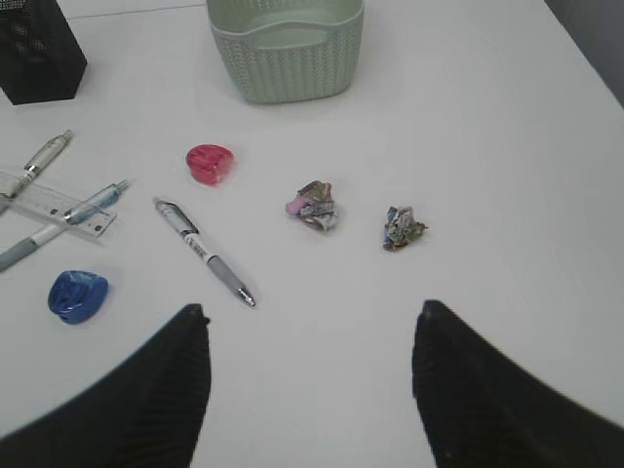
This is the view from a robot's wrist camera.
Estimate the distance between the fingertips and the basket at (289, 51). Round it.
14 inches.
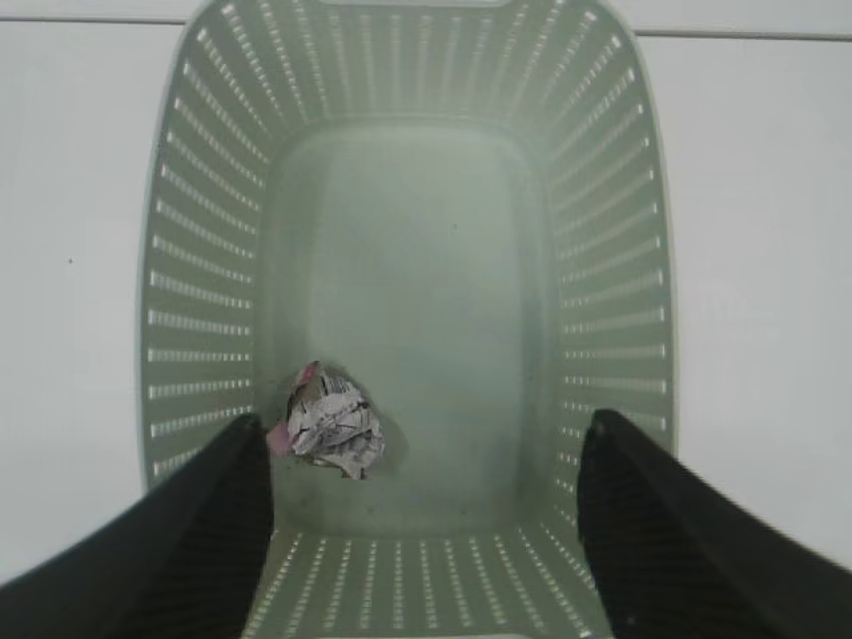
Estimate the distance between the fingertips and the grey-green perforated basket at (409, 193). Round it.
7 inches.
